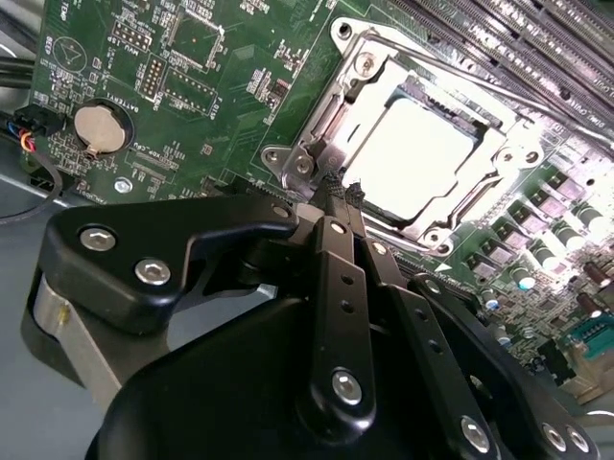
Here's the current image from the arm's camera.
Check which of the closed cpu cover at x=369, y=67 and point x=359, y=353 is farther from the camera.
That's the closed cpu cover at x=369, y=67.
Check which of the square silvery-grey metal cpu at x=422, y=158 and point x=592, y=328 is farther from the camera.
That's point x=592, y=328.
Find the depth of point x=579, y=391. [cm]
It's roughly 20.6 cm from the lens.
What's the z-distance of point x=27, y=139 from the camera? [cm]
Point x=27, y=139 sits about 13.9 cm away.
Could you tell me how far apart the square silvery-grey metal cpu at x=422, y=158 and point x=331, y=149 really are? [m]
0.037 m
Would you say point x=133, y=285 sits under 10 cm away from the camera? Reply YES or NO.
YES.
